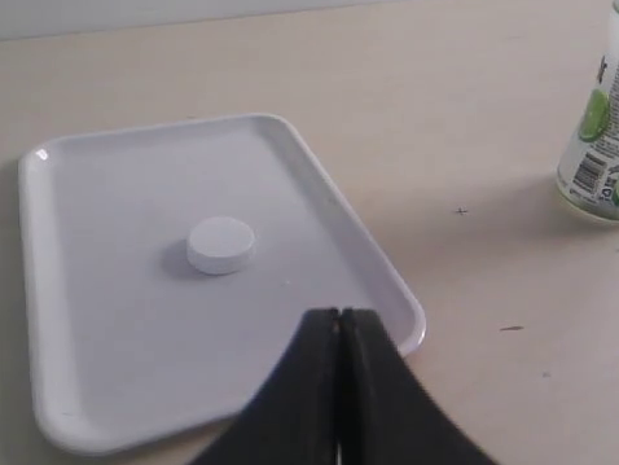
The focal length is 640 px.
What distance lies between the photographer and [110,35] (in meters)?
0.64

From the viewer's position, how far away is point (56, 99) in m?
0.54

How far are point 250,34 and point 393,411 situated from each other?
628 millimetres

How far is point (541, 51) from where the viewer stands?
2.176 feet

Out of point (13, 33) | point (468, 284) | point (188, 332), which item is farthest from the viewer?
point (13, 33)

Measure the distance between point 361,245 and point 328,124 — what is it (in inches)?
6.36

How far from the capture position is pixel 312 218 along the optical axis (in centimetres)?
42.4

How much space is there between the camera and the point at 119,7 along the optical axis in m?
0.64

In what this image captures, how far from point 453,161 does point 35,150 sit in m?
0.30

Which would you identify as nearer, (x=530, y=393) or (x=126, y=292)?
(x=530, y=393)

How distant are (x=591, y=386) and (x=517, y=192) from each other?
0.552 feet

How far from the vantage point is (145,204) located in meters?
0.43

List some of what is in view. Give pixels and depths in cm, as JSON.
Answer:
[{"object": "tray", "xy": [84, 424], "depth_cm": 30.4}, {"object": "cap", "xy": [220, 244], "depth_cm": 38.3}]

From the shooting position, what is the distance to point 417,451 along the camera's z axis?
0.243 ft

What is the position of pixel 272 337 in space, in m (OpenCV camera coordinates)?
(-0.019, 0.056, 0.347)

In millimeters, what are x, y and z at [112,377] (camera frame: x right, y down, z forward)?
(-96, 70, 324)

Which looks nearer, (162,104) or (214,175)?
(214,175)

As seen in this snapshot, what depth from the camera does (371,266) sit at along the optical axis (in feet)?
1.27
